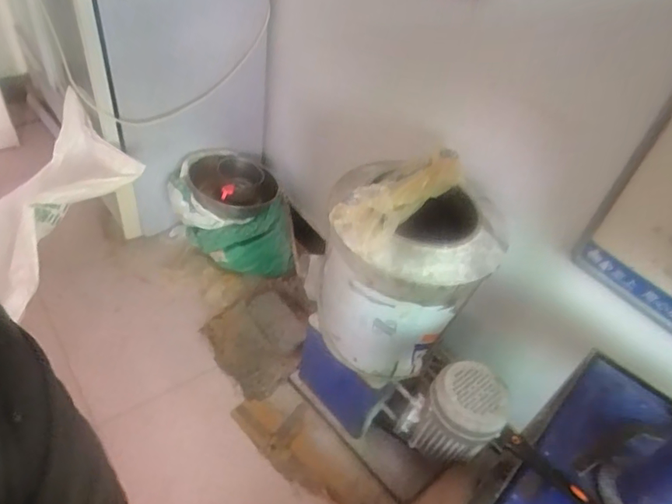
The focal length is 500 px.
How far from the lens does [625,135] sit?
1.236m

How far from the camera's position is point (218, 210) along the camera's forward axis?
170.7 centimetres

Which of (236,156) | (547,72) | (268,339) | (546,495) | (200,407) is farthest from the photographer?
(236,156)

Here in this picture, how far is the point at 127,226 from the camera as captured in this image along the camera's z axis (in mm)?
1919

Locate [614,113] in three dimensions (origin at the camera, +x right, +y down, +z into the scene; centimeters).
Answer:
(64.0, -32.0, 120.0)

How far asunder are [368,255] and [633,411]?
50.0 centimetres

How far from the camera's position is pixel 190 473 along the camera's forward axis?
1.328m

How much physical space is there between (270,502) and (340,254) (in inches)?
28.85

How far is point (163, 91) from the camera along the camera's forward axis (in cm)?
149.8

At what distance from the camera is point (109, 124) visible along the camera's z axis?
1.602m

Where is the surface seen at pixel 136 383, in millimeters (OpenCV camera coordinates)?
(-613, 403, 1500)

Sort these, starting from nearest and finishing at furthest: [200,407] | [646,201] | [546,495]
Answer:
[546,495]
[646,201]
[200,407]

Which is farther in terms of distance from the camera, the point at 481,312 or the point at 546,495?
the point at 481,312

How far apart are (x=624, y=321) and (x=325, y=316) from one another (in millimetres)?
708

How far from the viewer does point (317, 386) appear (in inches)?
62.96

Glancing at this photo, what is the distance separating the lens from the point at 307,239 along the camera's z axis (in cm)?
200.8

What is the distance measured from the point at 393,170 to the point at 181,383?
0.930m

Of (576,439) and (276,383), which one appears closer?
(576,439)

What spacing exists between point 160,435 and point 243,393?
0.281 metres

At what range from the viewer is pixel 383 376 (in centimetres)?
126.2

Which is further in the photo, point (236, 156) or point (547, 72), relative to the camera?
point (236, 156)

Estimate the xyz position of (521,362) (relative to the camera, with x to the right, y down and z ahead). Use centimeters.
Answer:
(50.7, 30.5, 141.5)

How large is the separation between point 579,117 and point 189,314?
4.633 ft
